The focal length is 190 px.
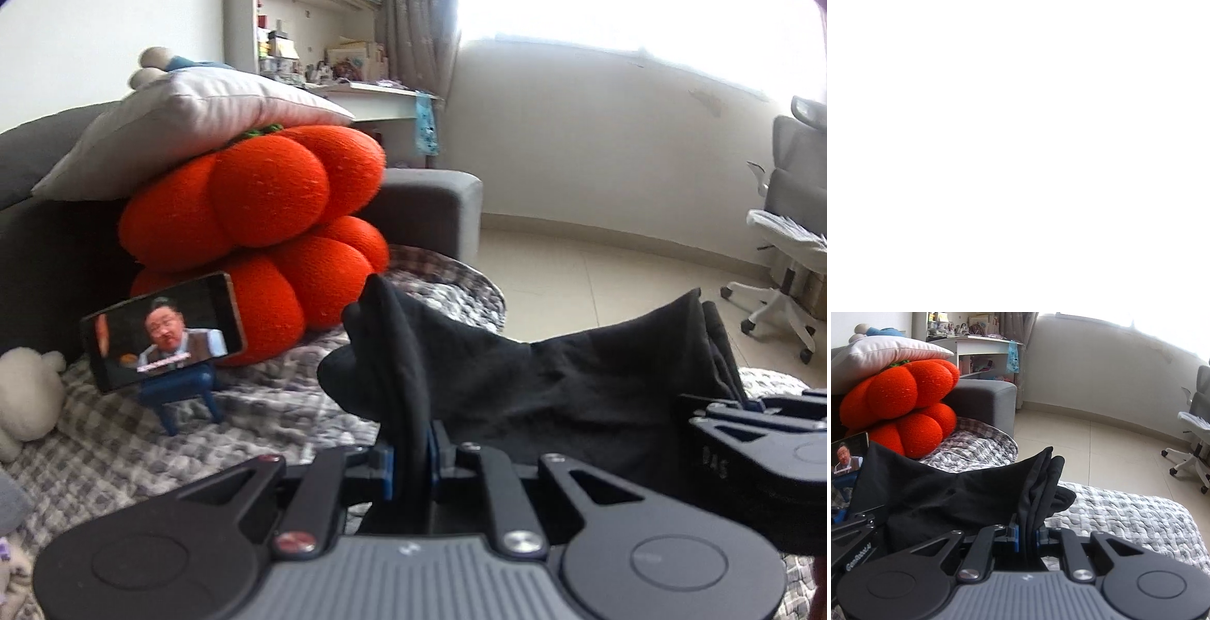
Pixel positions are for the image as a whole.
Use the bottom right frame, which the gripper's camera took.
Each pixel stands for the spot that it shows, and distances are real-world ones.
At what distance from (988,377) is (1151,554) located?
2.038m

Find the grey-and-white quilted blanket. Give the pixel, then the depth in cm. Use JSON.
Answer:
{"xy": [1129, 515], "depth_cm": 32.2}

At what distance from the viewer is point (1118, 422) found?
6.349 ft

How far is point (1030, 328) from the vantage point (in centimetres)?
162.4

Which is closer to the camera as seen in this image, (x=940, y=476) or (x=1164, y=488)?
(x=940, y=476)

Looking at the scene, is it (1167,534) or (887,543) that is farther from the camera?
(1167,534)

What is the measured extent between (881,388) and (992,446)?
1.230 feet

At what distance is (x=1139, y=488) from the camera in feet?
3.583

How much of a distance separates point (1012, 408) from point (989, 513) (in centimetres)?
61.5

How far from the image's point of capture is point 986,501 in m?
0.177

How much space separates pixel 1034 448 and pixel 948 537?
1.398m

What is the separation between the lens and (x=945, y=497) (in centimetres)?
18.1

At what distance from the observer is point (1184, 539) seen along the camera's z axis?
0.259 m

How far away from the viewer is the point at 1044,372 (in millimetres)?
1946

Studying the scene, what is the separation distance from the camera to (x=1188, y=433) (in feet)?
5.349

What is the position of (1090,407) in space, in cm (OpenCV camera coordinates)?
(76.5, -65.3, 198.1)

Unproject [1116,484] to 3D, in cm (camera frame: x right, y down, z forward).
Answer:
(61.1, 11.7, 112.6)

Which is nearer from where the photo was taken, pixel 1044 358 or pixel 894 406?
pixel 894 406
